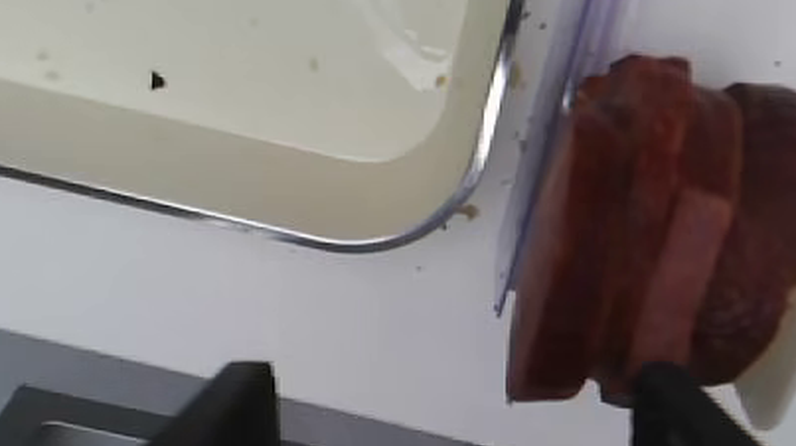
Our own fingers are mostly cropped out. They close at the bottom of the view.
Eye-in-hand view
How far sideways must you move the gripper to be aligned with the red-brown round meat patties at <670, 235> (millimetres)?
The sideways correction needed to align the end effector with the red-brown round meat patties at <670, 235> is 35 millimetres right.

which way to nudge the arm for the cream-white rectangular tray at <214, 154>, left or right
To reach the cream-white rectangular tray at <214, 154>, the hand has to go left.

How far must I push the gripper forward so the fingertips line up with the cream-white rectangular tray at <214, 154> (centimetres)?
The fingertips would draw level with the cream-white rectangular tray at <214, 154> after a forward move of 10.4 centimetres.

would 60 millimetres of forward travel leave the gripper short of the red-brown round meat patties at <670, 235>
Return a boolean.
False

